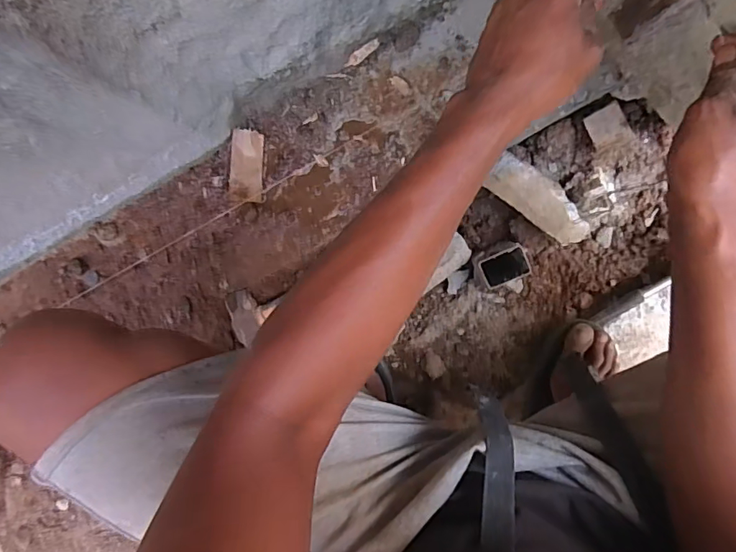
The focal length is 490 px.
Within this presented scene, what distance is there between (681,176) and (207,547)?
37.9 centimetres

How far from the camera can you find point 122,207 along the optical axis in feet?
2.200

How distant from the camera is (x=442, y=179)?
30.8 centimetres

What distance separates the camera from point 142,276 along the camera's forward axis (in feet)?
2.257

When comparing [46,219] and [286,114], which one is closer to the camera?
[46,219]

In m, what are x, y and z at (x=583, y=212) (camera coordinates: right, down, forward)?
(0.268, -0.078, 0.609)

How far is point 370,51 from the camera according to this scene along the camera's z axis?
614 millimetres

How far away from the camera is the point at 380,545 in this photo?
15.07 inches

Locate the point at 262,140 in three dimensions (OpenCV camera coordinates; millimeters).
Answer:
(-140, -178, 646)

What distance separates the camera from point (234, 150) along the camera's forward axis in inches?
25.15

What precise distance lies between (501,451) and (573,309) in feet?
1.119

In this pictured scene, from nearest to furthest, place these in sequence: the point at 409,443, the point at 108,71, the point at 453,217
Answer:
the point at 453,217
the point at 108,71
the point at 409,443

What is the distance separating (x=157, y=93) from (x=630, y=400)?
1.639 feet

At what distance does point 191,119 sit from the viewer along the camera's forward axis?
0.522m

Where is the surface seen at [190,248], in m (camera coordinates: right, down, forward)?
(-0.246, -0.038, 0.680)

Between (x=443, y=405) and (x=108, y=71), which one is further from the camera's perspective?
(x=443, y=405)

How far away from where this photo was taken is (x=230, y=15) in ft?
1.318

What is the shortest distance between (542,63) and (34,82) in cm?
33.4

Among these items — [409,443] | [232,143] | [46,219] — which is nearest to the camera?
[409,443]

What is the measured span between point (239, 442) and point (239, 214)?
1.502ft

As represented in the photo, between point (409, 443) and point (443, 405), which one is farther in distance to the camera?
point (443, 405)

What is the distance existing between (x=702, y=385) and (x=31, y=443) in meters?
0.481

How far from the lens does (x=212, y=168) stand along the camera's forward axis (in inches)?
25.94
